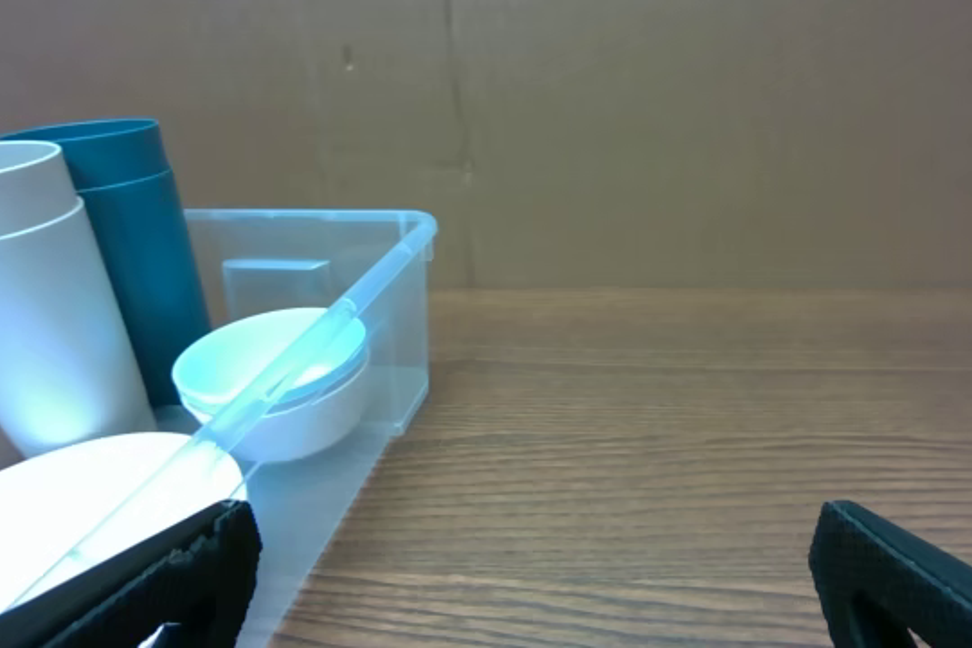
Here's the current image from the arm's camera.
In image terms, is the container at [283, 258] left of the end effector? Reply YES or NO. YES
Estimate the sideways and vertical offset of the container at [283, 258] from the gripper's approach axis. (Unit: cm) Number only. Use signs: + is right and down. (-19.2, 7.2)
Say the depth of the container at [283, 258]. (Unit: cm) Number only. 45.2
